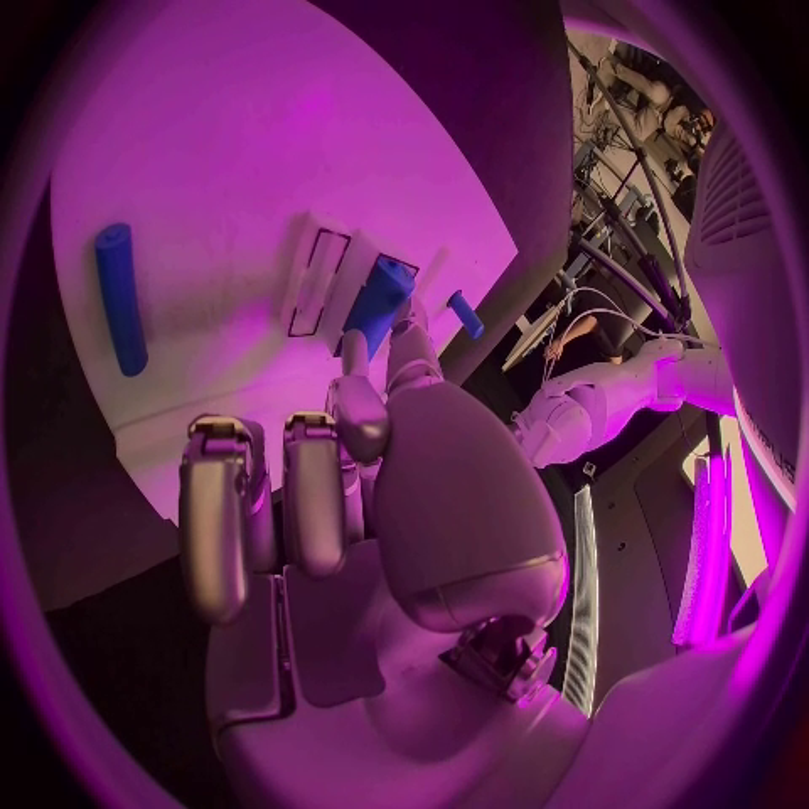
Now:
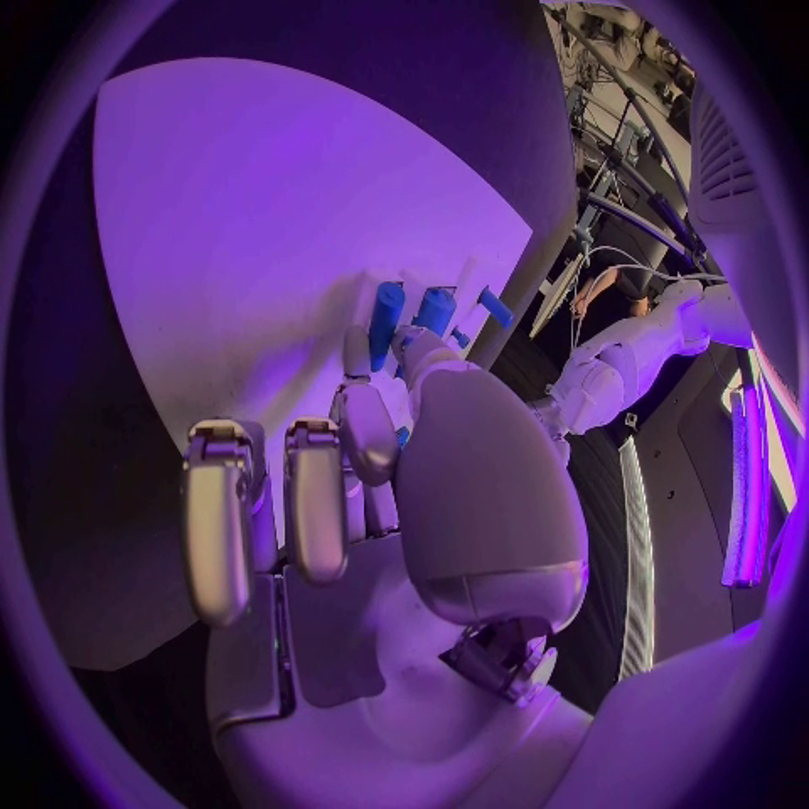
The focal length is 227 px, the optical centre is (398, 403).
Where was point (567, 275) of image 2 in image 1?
[546, 319]
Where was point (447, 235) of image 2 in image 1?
[420, 211]
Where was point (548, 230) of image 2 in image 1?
[534, 259]
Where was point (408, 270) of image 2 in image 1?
[369, 234]
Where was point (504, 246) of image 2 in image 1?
[485, 255]
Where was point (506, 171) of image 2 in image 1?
[497, 170]
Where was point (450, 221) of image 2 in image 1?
[426, 197]
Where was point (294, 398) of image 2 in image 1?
[219, 344]
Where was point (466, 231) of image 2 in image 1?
[443, 216]
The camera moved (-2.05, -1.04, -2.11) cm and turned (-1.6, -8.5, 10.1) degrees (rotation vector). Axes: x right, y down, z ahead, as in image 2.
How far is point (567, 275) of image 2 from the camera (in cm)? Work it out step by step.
Same point in image 1: (546, 319)
Lens distortion: too large to triangulate
Estimated depth ≈ 119.8 cm
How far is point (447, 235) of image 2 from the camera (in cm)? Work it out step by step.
Same point in image 1: (420, 211)
Lens distortion: too large to triangulate
Estimated depth ≈ 14.6 cm
